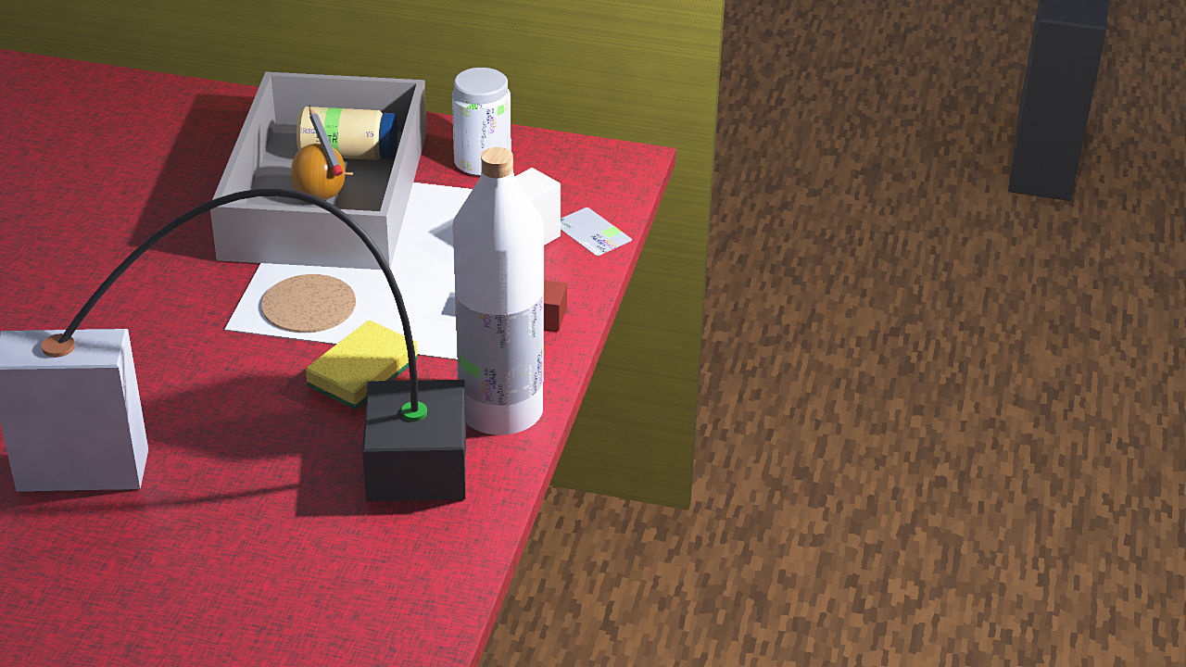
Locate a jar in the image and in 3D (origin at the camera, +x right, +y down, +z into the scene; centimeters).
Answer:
[352,132], at (-29.2, -24.5, 228.5)

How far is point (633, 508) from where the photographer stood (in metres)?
3.060

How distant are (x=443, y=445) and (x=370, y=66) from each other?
40.00 inches

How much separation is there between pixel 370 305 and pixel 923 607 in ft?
3.905

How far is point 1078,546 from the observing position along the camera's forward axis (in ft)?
9.872

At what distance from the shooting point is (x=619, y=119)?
2640 millimetres

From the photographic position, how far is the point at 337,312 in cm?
207.9

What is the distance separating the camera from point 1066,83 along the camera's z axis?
3.633m

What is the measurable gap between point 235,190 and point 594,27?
1.999 feet

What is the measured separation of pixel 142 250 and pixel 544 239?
0.551 metres

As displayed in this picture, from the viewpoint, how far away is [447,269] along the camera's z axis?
2.154 meters

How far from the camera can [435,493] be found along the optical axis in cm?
184.6

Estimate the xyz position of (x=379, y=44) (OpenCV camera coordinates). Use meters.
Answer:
(-0.302, -0.408, 2.662)

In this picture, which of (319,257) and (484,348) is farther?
(319,257)

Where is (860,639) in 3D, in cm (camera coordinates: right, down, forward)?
(40.4, 46.2, 284.2)

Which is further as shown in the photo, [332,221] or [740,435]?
[740,435]

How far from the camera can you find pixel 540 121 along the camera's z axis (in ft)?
8.774

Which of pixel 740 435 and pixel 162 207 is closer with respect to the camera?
pixel 162 207

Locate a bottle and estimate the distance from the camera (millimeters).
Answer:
(499, 300), 1826 millimeters
